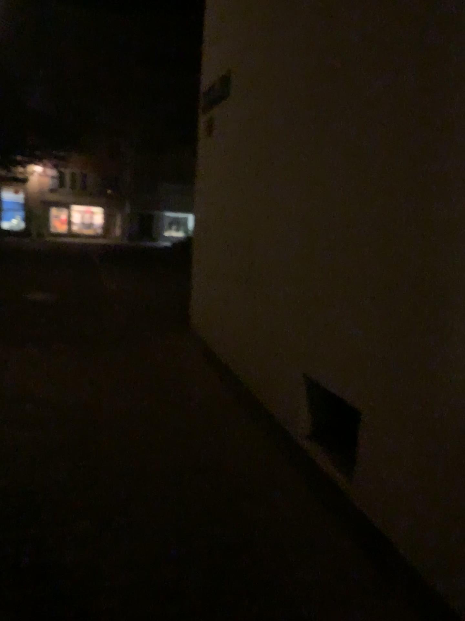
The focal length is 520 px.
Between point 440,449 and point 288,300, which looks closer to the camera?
point 440,449

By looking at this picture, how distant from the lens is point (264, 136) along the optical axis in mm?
3705

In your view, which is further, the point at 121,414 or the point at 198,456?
the point at 121,414

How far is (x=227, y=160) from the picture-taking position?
14.9ft

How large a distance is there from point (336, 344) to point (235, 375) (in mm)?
1817

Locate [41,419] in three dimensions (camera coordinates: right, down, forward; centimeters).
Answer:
(-130, 79, 357)

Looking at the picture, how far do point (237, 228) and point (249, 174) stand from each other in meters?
0.47

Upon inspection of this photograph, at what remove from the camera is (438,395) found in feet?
6.23

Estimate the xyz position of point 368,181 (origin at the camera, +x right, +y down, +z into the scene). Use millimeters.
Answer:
(623, -554, 2389)

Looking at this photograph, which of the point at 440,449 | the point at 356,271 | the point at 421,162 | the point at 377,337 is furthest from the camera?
the point at 356,271

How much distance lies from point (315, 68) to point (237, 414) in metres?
2.32

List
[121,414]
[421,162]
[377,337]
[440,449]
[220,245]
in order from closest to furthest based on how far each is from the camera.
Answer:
[440,449] < [421,162] < [377,337] < [121,414] < [220,245]

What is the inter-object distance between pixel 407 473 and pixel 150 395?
2.41 metres

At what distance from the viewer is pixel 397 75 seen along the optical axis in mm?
2170

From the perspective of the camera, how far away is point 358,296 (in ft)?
8.06

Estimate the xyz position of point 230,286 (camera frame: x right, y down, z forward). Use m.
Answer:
(-0.01, -0.15, 4.45)

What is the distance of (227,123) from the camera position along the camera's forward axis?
457 cm

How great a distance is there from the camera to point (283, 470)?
3.00 meters

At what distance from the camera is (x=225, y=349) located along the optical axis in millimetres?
4574

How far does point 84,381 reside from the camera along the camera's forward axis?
14.3 ft

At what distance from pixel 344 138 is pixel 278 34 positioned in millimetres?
1317

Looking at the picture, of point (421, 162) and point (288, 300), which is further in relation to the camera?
point (288, 300)

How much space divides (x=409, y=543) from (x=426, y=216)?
49.9 inches
